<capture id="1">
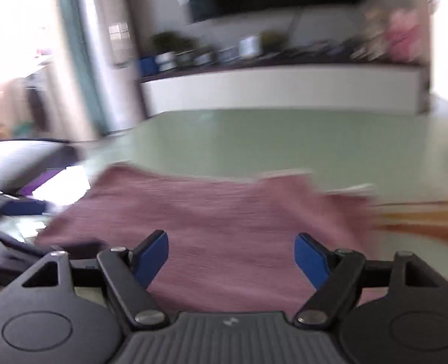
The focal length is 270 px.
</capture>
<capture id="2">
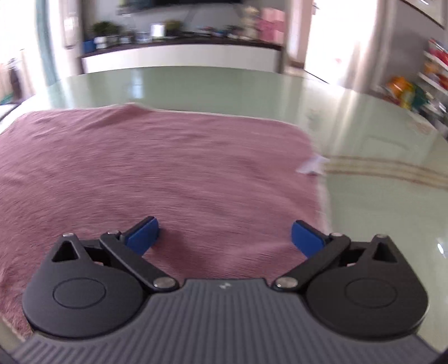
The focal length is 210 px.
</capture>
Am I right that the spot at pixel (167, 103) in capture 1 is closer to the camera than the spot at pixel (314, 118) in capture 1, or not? No.
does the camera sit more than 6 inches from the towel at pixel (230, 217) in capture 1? Yes.
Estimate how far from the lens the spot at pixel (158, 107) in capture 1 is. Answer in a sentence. From the lens, the spot at pixel (158, 107) in capture 1 is about 82.6 inches away.
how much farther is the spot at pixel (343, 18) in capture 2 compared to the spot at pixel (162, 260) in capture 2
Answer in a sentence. The depth gap between the spot at pixel (162, 260) in capture 2 and the farther spot at pixel (343, 18) in capture 2 is 51.4 inches.
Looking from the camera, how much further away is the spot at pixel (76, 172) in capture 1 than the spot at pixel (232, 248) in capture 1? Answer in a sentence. The spot at pixel (76, 172) in capture 1 is farther from the camera than the spot at pixel (232, 248) in capture 1 by 9.3 inches.
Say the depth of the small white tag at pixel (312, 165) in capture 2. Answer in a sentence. The distance from the camera to the small white tag at pixel (312, 165) in capture 2 comes out to 8.9 inches.
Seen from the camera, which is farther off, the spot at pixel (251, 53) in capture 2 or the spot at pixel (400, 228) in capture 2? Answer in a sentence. Looking at the spot at pixel (251, 53) in capture 2 and the spot at pixel (400, 228) in capture 2, the one further back is the spot at pixel (251, 53) in capture 2.
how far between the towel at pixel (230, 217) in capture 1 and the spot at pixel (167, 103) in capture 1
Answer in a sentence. Measured point to point, the towel at pixel (230, 217) in capture 1 and the spot at pixel (167, 103) in capture 1 are 75.3 inches apart.
